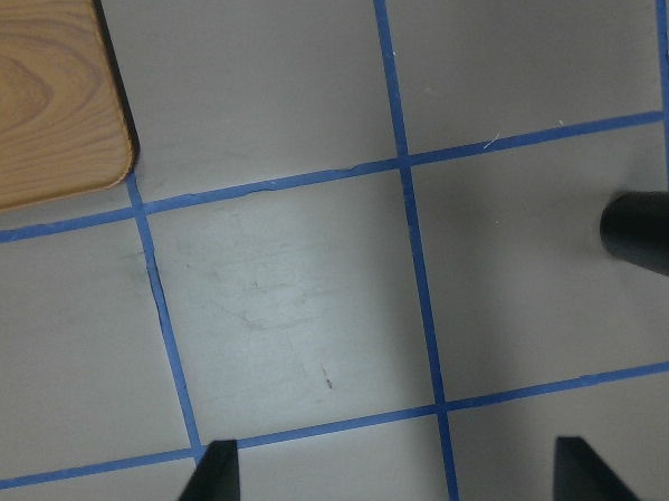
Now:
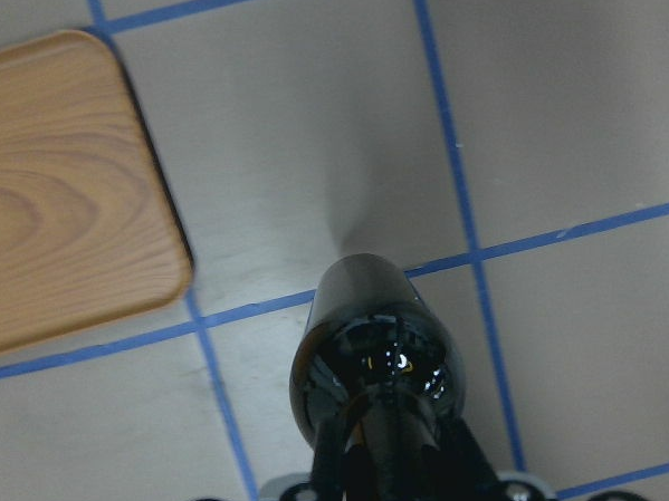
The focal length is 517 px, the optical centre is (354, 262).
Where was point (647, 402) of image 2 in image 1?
[563, 318]
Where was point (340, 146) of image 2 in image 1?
[279, 47]
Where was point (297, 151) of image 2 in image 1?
[240, 49]
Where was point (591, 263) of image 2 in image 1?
[512, 177]
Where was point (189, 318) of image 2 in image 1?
[130, 204]
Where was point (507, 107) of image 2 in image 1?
[437, 21]
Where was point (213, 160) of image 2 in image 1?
[161, 52]
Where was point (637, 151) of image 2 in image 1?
[558, 71]
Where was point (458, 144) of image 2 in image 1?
[390, 53]
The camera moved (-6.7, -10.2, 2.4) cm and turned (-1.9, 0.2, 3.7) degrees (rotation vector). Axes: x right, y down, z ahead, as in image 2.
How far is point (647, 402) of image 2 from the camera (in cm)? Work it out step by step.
Same point in image 1: (563, 318)
Lens distortion: small
Corrected for the turn = (563, 318) rotated by (1.9, -0.2, -3.7) degrees = (563, 287)
Disparity in y = 287 - 402 = -115 px
Pixels from centre = 287 - 262 = 25 px
Depth = (focal length * move down - pixels from centre * move ahead) / disparity = (517 * (-10.2) - 25 * 2.4) / (-115) = (-5273.4 - 60) / (-115) = -5333.4 / (-115) = 46.4 cm
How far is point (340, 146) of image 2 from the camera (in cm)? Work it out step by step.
Same point in image 1: (279, 47)
Lens distortion: small
Corrected for the turn = (279, 47) rotated by (1.9, -0.2, -3.7) degrees = (262, 32)
Disparity in y = 32 - 146 = -114 px
Pixels from centre = 32 - 262 = -230 px
Depth = (focal length * move down - pixels from centre * move ahead) / disparity = (517 * (-10.2) - (-230) * 2.4) / (-114) = (-5273.4 - (-552)) / (-114) = -4721.4 / (-114) = 41.4 cm
